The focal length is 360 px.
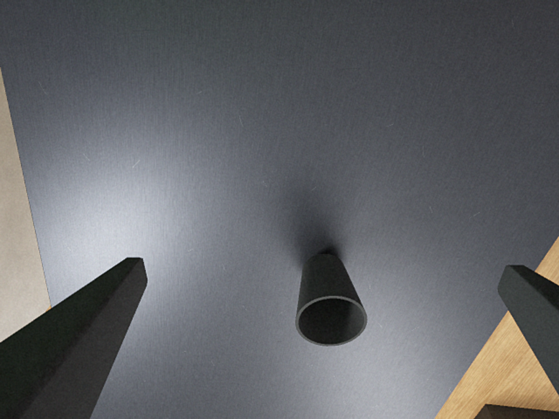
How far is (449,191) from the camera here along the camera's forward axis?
0.375 meters

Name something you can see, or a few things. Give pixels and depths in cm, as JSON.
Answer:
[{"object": "cup", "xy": [328, 313], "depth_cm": 40.8}]

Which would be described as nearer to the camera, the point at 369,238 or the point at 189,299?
the point at 369,238

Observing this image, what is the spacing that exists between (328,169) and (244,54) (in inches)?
5.24

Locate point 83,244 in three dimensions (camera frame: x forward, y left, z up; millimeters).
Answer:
(413, 223, -40)

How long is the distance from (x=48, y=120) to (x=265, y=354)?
387 millimetres

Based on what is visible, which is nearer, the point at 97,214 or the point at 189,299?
the point at 97,214

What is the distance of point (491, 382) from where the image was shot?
164.6 centimetres

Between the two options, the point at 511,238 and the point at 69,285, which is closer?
the point at 511,238

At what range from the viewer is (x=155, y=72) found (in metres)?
0.318

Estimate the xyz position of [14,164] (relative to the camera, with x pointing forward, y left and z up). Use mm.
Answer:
(628, 459, 78)

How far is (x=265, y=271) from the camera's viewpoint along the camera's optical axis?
43.1 cm

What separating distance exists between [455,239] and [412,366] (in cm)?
22.2

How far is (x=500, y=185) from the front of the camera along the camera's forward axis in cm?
37.2

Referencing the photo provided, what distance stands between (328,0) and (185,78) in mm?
136

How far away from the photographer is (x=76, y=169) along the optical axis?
1.199 ft

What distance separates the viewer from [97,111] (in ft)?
1.099

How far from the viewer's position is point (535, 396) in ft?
5.570
